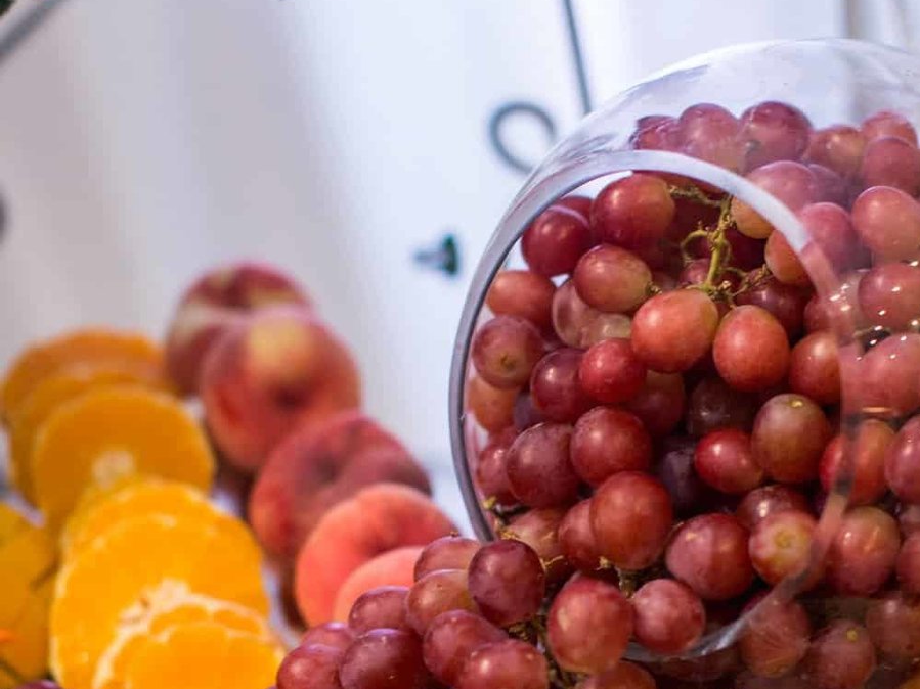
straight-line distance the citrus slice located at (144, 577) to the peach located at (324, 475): 3.9 in.
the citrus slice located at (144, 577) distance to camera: 39.9 in.
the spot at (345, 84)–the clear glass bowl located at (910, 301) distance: 28.0 in.
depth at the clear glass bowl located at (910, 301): 29.9 in.
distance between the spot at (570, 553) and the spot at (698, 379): 2.4 in.
